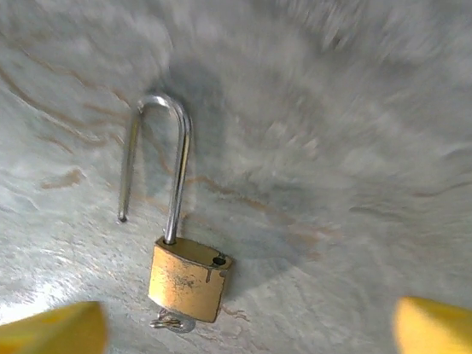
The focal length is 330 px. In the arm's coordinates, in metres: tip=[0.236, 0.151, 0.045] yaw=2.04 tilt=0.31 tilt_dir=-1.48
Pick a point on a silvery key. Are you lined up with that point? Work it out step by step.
Silvery key: at (171, 322)
Going straight down, the gripper lands at: (276, 257)
Error right in the picture ~ -0.043 m
Error up in the picture ~ -0.034 m
Picture right, in the arm's axes = (cos(yaw), sin(yaw)) = (cos(2.04), sin(2.04)) = (-0.452, 0.892)
Picture up, in the arm's axes = (-sin(yaw), cos(yaw)) = (-0.892, -0.452)
Move = error right * picture right + error up * picture up = -0.043 * (-0.452, 0.892) + (-0.034) * (-0.892, -0.452) = (0.050, -0.023) m
Target = tip + move = (0.236, 0.151) + (0.050, -0.023) = (0.286, 0.128) m
Length of the move = sqrt(0.050**2 + (-0.023)**2) = 0.055 m
Lined up (within 0.02 m)? 0.055 >= 0.02, so no
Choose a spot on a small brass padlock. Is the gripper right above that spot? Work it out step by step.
Small brass padlock: at (187, 279)
Going straight down, the gripper lands at: (276, 257)
Error right in the picture ~ -0.031 m
Error up in the picture ~ -0.007 m
Picture right, in the arm's axes = (cos(yaw), sin(yaw)) = (cos(2.04), sin(2.04)) = (-0.452, 0.892)
Picture up, in the arm's axes = (-sin(yaw), cos(yaw)) = (-0.892, -0.452)
Move = error right * picture right + error up * picture up = -0.031 * (-0.452, 0.892) + (-0.007) * (-0.892, -0.452) = (0.020, -0.024) m
Target = tip + move = (0.236, 0.151) + (0.020, -0.024) = (0.256, 0.127) m
Length of the move = sqrt(0.020**2 + (-0.024)**2) = 0.031 m
Lined up (within 0.02 m)? 0.031 >= 0.02, so no
